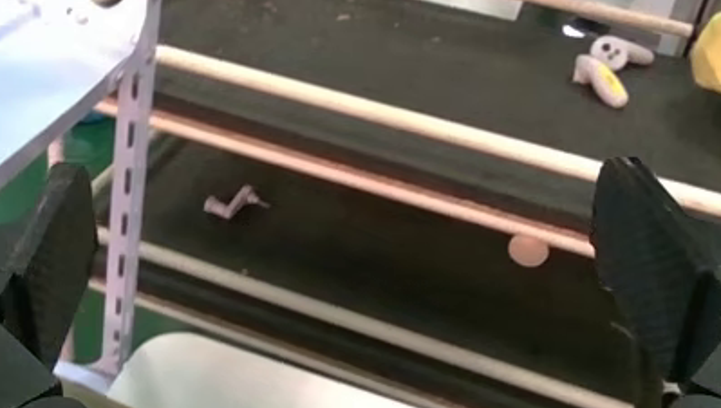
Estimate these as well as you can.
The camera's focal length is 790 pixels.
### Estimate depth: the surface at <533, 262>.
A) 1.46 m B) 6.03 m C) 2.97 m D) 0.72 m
A

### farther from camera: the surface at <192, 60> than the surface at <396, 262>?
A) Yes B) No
B

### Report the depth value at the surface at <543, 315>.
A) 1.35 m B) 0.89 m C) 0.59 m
A

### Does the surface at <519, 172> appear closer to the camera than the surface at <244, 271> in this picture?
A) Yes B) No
A

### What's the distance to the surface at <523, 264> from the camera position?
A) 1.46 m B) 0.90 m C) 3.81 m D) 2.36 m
A

